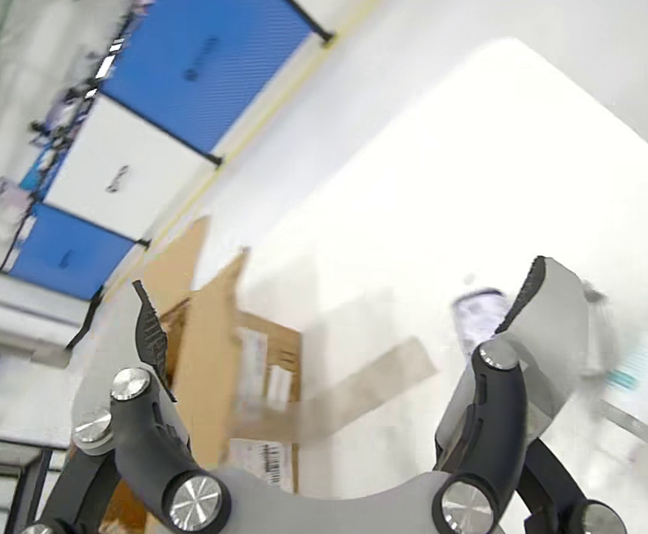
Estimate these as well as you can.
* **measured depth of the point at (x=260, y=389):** 43.5 cm
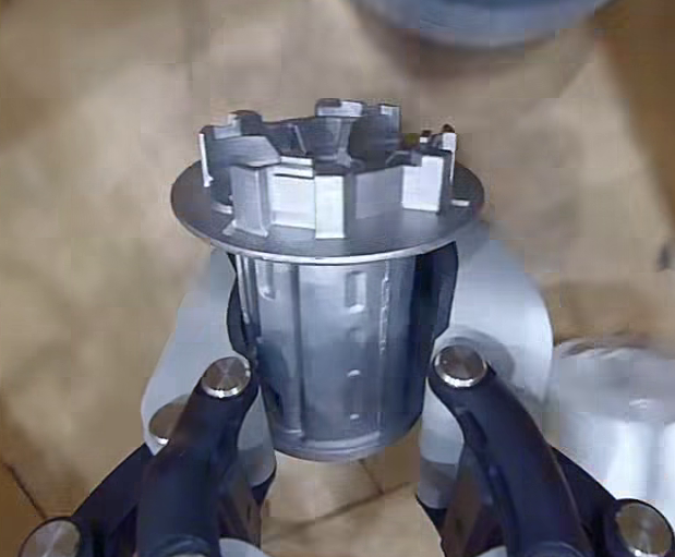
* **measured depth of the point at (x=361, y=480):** 17.5 cm
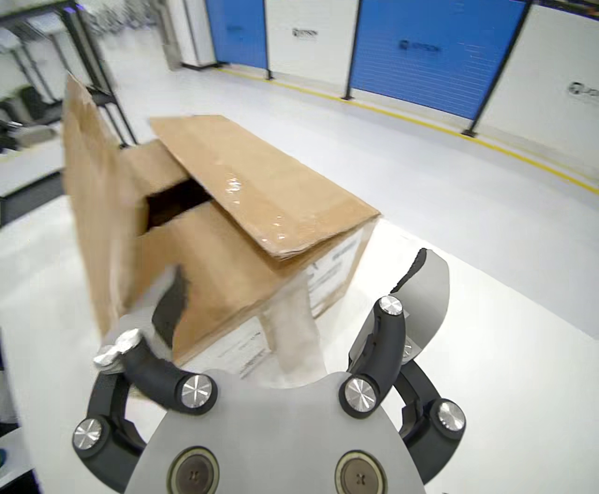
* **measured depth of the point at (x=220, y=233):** 21.0 cm
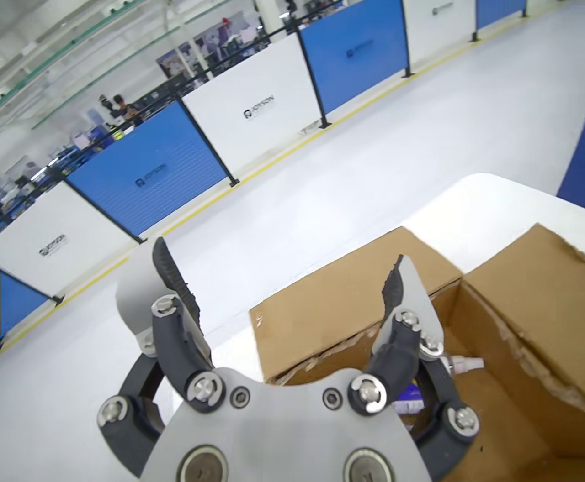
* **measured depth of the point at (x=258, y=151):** 274.5 cm
